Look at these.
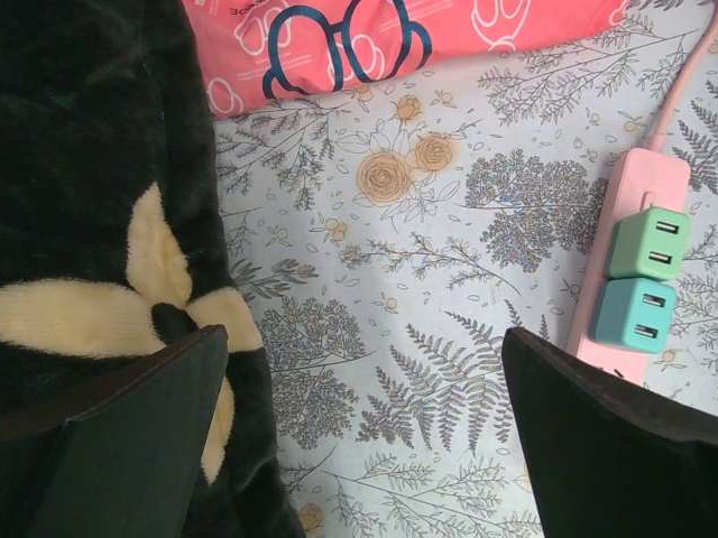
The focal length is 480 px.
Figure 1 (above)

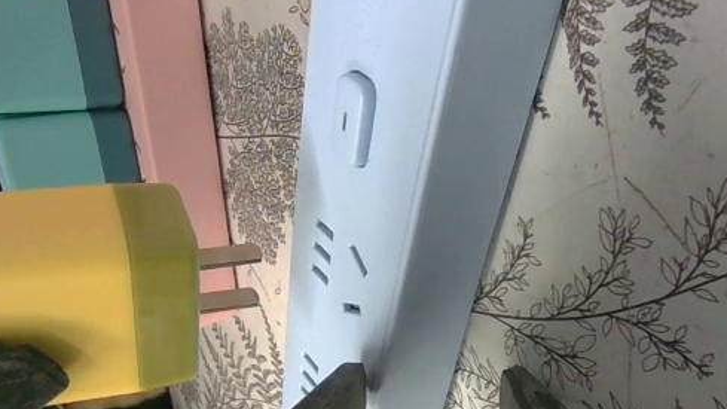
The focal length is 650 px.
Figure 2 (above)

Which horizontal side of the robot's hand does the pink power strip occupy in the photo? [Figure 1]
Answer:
Right.
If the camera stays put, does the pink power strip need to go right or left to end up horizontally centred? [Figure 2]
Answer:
Right.
